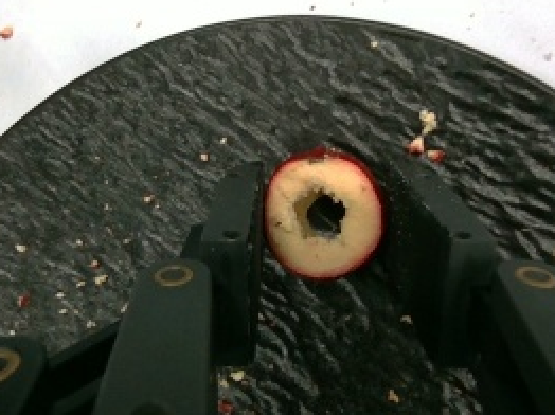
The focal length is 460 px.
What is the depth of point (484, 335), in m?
0.068
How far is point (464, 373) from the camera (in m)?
0.105
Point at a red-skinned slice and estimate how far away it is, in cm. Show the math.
Pixel: (320, 187)
Edge pixels: (265, 212), (382, 212)
Span in the image = 382 - 265 = 117 px
Real span: about 2.2 cm
Distance = focal length * real span / span in the image = 460 * 2.2 / 117 = 8.6 cm
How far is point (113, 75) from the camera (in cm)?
12.2
